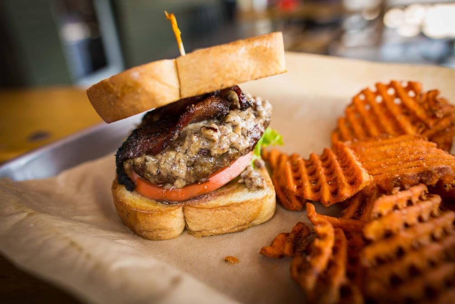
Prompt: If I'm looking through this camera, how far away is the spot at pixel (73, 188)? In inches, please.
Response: Its depth is about 11 inches.

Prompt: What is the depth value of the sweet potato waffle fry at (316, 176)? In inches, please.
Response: The sweet potato waffle fry at (316, 176) sits about 9 inches away.

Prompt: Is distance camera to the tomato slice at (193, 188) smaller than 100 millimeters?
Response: No.

